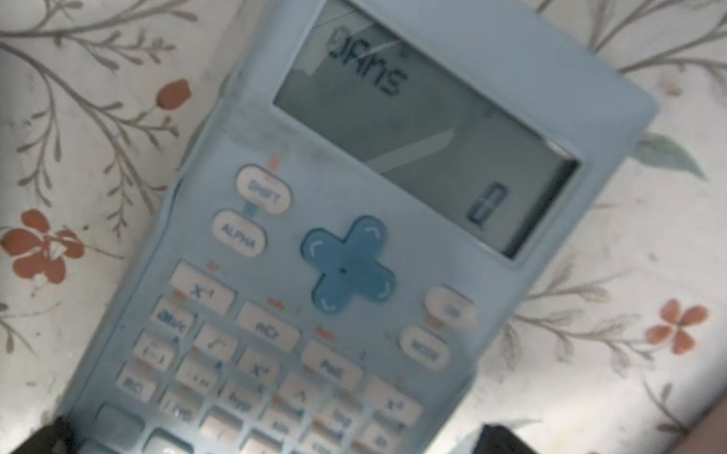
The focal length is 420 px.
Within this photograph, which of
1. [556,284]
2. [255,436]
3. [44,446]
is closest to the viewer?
[44,446]

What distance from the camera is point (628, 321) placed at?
0.125m

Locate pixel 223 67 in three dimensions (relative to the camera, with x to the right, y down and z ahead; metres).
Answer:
(-0.033, -0.035, 0.091)

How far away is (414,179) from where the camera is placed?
8.9cm

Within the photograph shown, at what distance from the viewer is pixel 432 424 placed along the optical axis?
10.3cm

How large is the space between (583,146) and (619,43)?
3.1 centimetres

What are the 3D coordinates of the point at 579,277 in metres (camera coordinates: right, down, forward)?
(0.053, 0.012, 0.120)

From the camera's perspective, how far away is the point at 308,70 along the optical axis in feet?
0.264

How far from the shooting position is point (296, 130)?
8.2 centimetres

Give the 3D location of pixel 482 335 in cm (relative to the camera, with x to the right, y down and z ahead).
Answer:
(2.5, 2.2, 10.0)

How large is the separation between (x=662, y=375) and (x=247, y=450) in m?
0.111

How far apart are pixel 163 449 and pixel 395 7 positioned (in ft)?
0.336

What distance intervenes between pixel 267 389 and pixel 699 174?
0.114m

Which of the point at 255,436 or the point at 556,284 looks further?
the point at 556,284

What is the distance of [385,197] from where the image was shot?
0.089m

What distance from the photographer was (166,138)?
92 mm

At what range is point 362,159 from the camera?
0.086 metres

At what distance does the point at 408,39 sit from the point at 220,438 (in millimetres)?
90

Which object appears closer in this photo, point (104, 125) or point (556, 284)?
point (104, 125)

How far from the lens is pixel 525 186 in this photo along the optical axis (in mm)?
95

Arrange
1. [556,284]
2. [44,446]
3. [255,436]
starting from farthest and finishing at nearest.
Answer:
1. [556,284]
2. [255,436]
3. [44,446]

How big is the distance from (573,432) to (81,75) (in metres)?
0.154
